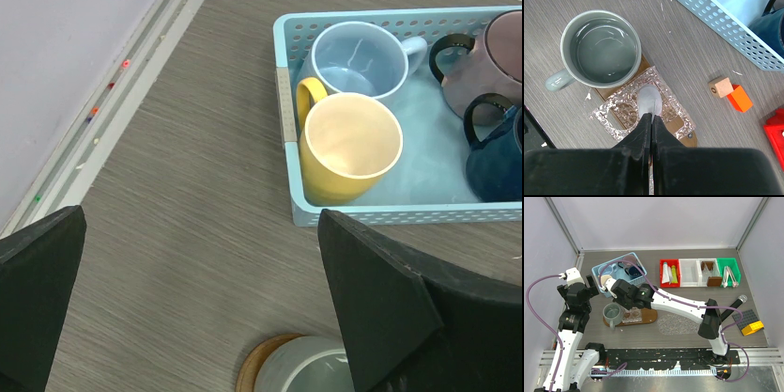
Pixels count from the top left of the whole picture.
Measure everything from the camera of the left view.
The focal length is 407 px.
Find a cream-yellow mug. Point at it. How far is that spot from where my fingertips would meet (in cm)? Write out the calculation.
Where the fingertips would meet: at (199, 217), depth ≈ 14.9 cm
Cream-yellow mug: at (352, 136), depth ≈ 34.4 cm
Ahead = object depth - fingertip depth = 34.4 - 14.9 = 19.5 cm
Right of the fingertips ≈ 12.6 cm
Down from the fingertips ≈ -4.4 cm
Straight-line distance = √(ahead² + right² + down²) = √(19.5² + 12.6² + (-4.4)²) = 23.6 cm
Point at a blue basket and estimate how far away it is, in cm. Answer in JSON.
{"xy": [288, 143], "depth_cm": 35.2}
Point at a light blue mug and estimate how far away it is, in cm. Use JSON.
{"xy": [364, 58], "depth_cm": 41.9}
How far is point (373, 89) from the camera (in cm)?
43.3
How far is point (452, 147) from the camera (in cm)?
43.4
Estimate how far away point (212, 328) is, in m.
0.376
